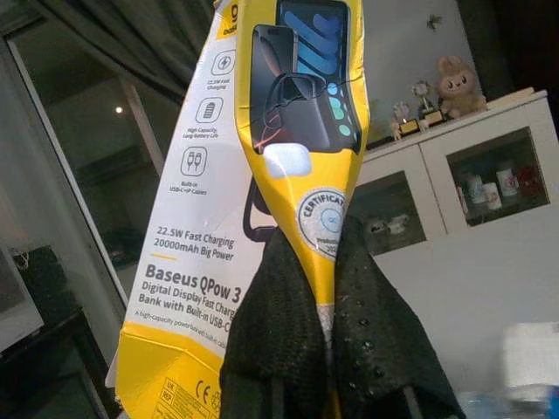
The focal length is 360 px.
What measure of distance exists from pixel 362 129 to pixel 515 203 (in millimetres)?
1241

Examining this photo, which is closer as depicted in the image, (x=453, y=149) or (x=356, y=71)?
(x=356, y=71)

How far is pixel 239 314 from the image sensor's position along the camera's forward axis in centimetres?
6.8

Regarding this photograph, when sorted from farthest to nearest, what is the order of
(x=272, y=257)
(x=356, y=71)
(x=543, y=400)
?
1. (x=543, y=400)
2. (x=356, y=71)
3. (x=272, y=257)

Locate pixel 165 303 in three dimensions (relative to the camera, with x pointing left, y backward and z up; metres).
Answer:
(0.045, -0.134, -0.036)

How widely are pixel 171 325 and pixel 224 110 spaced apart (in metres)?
0.09

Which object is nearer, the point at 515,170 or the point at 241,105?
the point at 241,105

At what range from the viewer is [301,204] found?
7.7 cm

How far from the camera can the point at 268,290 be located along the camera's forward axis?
6.7cm

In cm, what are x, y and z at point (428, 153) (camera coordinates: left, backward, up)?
(-43.4, -105.9, 16.9)

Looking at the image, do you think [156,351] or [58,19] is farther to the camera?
[58,19]

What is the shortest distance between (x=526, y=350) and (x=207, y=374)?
0.30 metres

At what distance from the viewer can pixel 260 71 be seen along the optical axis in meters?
0.10

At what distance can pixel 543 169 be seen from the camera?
104.6 centimetres

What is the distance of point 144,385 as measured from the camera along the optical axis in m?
0.13

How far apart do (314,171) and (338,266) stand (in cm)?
2.2

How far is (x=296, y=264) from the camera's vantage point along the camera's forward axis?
0.07 m

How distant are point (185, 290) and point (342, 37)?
0.329 ft

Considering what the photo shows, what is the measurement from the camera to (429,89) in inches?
51.91

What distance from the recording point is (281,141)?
0.282 feet

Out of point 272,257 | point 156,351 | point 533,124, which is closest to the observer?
point 272,257

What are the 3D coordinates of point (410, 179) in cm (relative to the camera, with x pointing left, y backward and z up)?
(-38.4, -107.5, 9.1)
